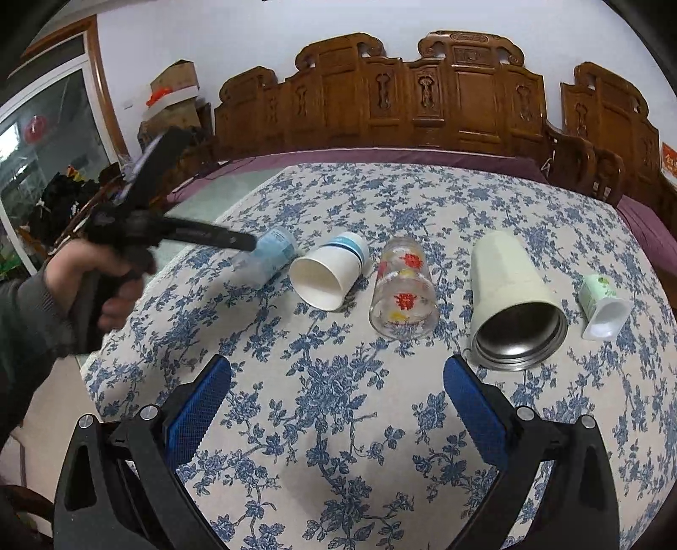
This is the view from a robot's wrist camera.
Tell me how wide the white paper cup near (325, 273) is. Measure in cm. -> I'd estimate 5.9 centimeters.
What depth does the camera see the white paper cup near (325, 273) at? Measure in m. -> Its depth is about 0.276 meters.
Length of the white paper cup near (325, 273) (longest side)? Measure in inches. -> Around 3.9 inches, longest side.
